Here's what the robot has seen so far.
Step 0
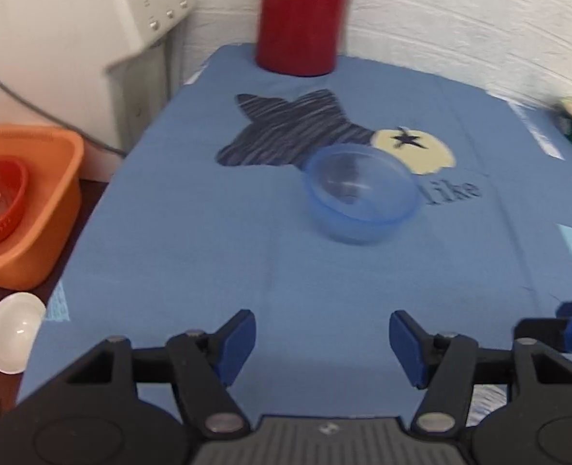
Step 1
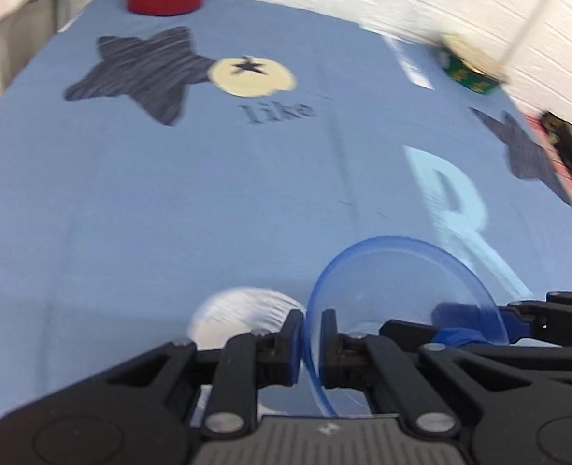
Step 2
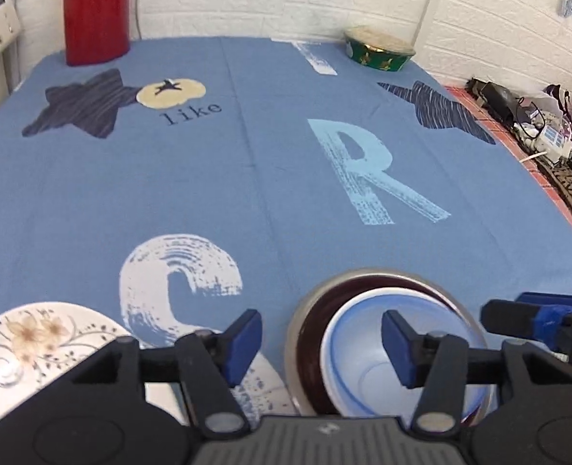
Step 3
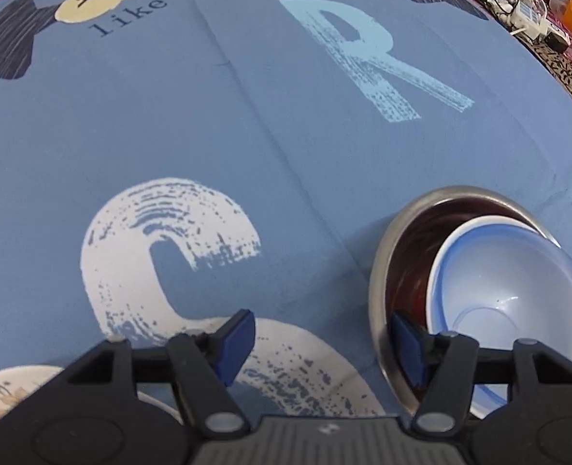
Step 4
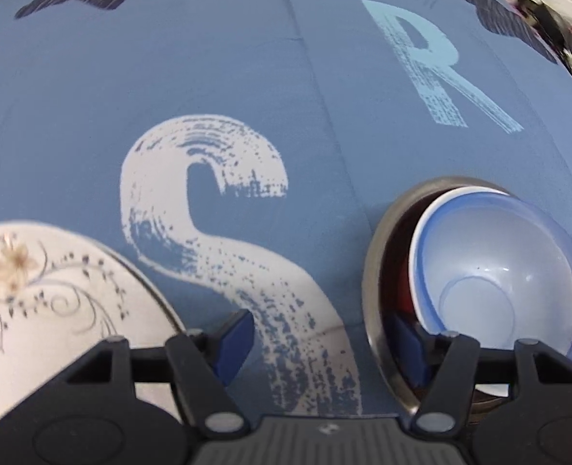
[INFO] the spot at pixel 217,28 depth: 0.276 m
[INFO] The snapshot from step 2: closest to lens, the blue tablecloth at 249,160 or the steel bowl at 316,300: the steel bowl
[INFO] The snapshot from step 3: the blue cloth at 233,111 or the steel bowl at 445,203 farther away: the blue cloth
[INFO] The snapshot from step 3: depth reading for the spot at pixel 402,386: 0.127 m
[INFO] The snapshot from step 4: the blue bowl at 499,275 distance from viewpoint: 0.162 m
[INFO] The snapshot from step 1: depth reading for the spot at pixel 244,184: 0.317 m
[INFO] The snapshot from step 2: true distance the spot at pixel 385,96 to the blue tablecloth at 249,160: 0.320 m
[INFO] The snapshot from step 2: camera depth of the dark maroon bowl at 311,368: 0.201 m
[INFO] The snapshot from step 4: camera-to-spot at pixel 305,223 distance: 0.204 m
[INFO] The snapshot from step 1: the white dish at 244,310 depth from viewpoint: 0.254 m
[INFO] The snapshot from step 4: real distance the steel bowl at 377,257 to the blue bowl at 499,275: 0.074 m
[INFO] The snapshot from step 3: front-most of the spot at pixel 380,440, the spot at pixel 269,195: the spot at pixel 380,440
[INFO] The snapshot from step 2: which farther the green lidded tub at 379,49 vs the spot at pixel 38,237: the green lidded tub at 379,49
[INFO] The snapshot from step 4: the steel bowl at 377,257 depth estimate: 0.148 m
